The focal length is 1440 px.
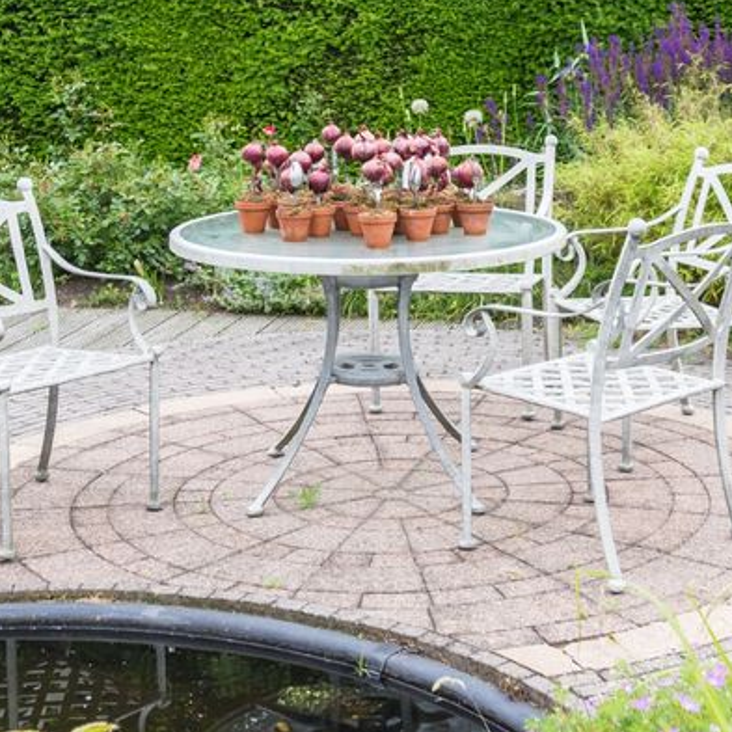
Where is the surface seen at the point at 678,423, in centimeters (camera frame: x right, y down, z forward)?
(119, 22, 541)

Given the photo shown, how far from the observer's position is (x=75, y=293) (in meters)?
8.40

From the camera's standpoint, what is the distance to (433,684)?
337 cm

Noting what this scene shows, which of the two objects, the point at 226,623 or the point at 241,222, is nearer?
the point at 226,623

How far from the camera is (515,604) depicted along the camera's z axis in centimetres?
375

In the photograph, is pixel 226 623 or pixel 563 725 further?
pixel 226 623

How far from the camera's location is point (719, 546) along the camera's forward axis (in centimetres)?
413

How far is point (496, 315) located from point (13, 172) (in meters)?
3.67

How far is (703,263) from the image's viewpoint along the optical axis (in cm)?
426

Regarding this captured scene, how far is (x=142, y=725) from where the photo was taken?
336 cm

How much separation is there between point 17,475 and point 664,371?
2.20m

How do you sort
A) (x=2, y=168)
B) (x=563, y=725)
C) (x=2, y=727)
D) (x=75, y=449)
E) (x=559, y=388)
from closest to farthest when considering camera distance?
(x=563, y=725), (x=2, y=727), (x=559, y=388), (x=75, y=449), (x=2, y=168)

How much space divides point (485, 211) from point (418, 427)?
1.16m

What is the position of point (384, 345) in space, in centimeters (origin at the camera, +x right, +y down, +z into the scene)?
(9, -10, 669)

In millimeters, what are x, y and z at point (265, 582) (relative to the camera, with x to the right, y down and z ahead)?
(-271, 587, 3952)

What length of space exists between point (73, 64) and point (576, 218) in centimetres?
463

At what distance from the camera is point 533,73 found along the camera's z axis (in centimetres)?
1023

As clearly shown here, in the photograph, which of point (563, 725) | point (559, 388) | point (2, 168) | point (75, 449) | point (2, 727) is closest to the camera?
point (563, 725)

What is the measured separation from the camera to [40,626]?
3.83 m

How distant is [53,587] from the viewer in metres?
3.95

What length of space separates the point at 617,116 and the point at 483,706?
515cm

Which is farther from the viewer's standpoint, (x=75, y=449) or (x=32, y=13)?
(x=32, y=13)

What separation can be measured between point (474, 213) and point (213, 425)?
1.54m
